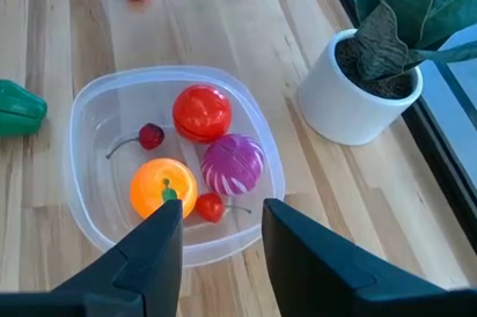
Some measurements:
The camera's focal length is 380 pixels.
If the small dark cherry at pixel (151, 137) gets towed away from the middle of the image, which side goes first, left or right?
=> left
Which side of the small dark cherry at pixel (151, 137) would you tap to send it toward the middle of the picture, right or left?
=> left
